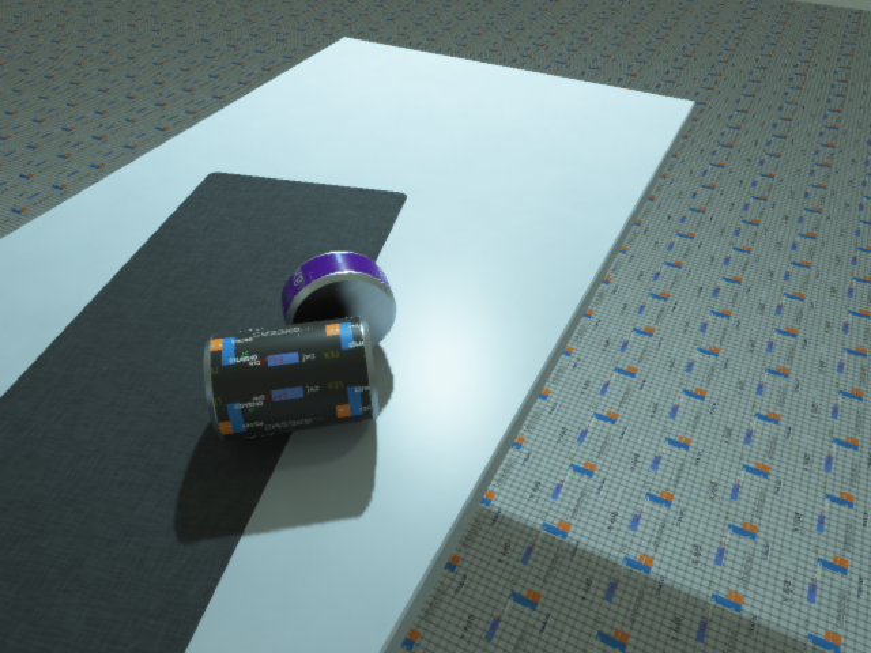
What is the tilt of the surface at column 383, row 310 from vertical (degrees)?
0
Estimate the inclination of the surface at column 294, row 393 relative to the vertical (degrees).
28
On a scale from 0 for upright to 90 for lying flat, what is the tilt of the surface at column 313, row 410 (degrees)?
5
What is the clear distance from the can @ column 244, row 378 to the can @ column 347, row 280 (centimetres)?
0.6
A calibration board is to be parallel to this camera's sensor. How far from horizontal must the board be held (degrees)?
49
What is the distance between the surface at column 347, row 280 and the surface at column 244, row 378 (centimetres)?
10.5
